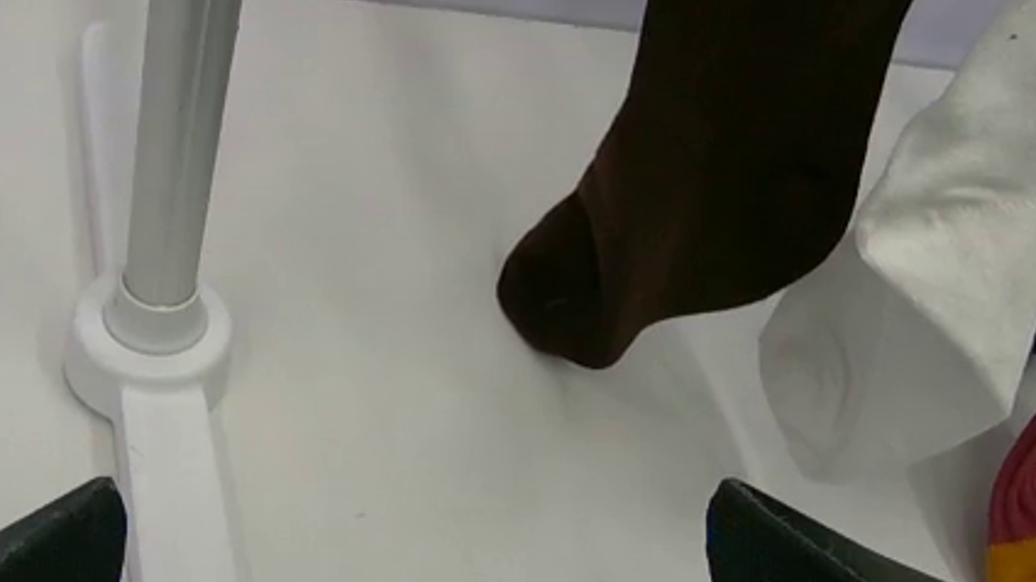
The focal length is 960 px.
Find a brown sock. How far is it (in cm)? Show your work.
Position in the image: (729, 72)
Opposite edges: (644, 15), (871, 122)
Span in the image = sqrt((871 - 644)^2 + (122 - 15)^2) = 251 px
True span: about 7.6 cm
Depth = focal length * true span / span in the image = 960 * 7.6 / 251 = 29.1 cm
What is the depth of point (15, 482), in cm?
31.8
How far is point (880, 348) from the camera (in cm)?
27.1
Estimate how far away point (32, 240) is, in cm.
38.3
